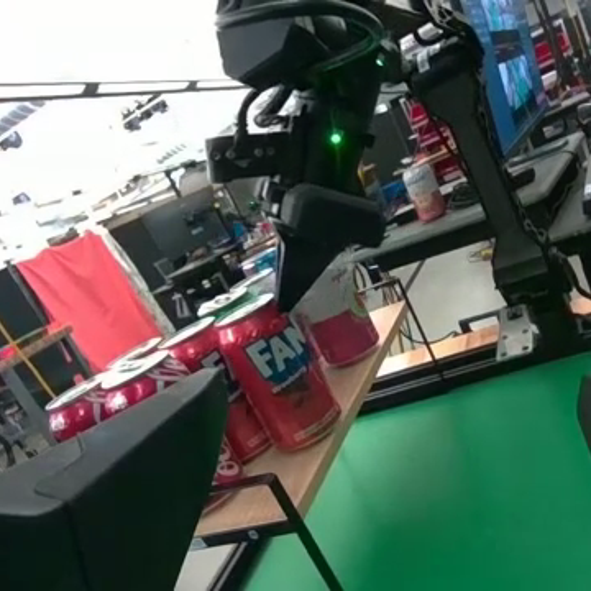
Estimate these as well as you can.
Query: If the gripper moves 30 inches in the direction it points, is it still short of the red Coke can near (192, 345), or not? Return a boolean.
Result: false
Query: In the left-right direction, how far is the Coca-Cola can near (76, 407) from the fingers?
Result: 9 inches left
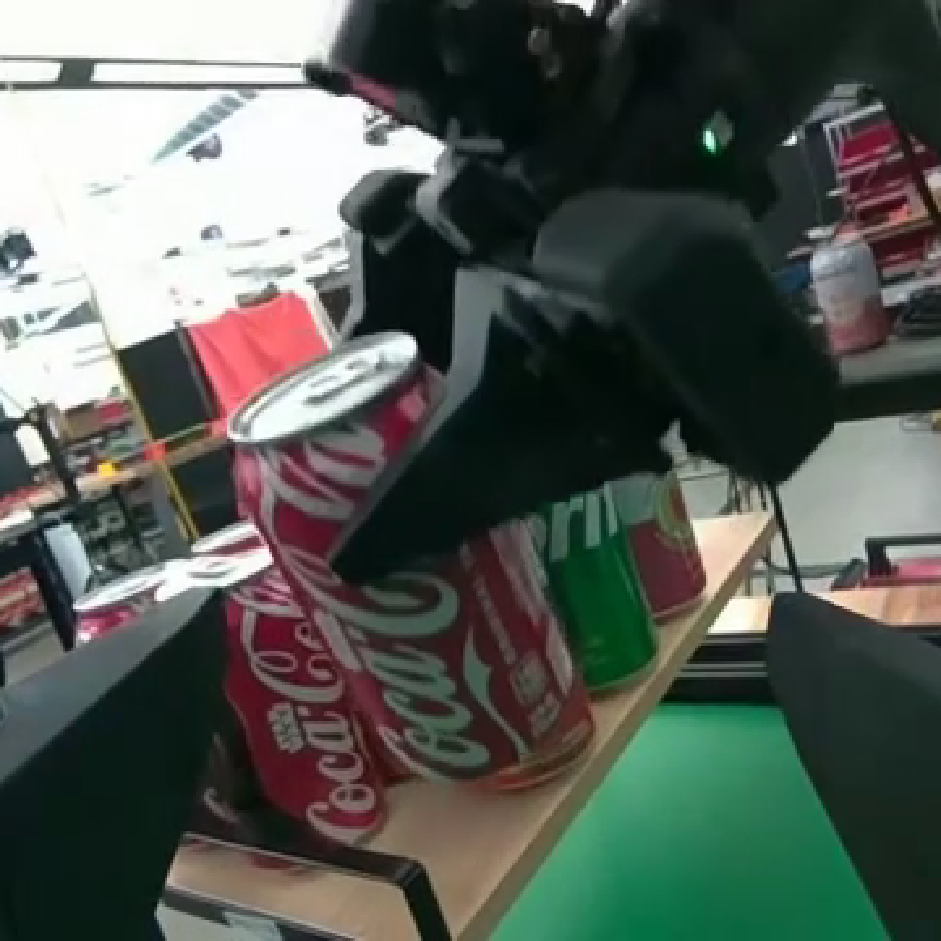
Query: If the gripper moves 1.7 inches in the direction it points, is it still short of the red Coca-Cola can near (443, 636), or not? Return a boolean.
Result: true
